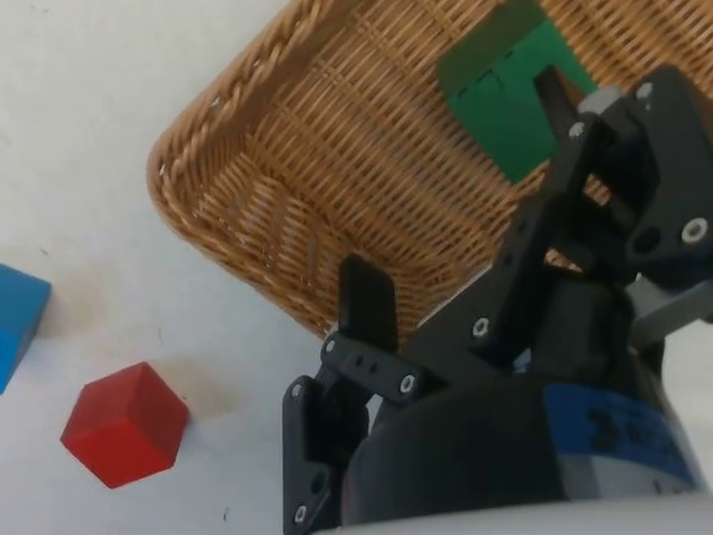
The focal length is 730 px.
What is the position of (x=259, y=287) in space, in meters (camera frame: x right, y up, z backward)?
(-0.047, -0.010, -0.352)

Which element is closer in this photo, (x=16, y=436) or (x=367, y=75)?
(x=367, y=75)

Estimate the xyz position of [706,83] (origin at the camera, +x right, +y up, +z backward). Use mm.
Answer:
(162, 85, -345)

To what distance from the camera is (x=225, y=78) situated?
0.964ft

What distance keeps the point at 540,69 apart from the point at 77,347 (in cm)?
32.7

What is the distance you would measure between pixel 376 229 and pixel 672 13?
0.17 metres

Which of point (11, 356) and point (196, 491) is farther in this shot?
point (196, 491)

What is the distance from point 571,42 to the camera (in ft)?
1.11

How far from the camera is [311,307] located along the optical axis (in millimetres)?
360

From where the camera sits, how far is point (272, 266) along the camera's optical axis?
35.3 cm

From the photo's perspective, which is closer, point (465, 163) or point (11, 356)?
point (465, 163)

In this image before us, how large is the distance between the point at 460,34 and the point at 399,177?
75mm

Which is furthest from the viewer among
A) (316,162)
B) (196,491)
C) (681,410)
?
(196,491)

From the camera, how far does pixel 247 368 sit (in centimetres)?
46.7

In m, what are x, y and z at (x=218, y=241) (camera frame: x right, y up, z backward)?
(-0.063, 0.012, -0.335)

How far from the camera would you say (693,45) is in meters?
0.34

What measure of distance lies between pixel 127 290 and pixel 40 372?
94 millimetres

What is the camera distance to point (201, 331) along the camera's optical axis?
451 mm

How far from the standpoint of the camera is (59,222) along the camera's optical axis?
0.41m

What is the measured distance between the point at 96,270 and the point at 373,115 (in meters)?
0.19

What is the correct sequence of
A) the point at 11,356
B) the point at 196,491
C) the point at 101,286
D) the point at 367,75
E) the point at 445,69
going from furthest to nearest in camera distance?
the point at 196,491 > the point at 101,286 > the point at 11,356 > the point at 367,75 > the point at 445,69

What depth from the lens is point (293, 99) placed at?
0.35 m

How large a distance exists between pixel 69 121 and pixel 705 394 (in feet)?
1.35
